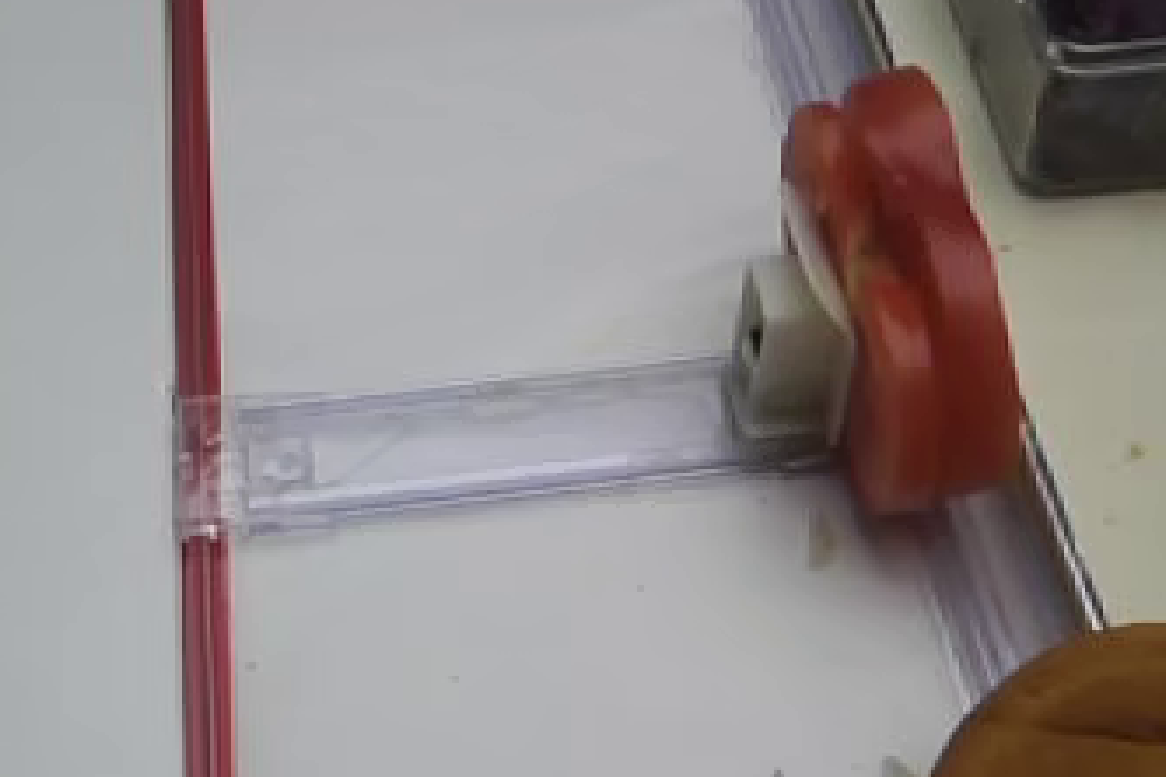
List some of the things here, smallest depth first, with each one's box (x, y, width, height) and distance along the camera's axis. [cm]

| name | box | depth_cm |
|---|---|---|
| white plastic block | [728, 256, 126, 188] | 37.2 |
| clear plastic rail | [175, 354, 655, 182] | 40.5 |

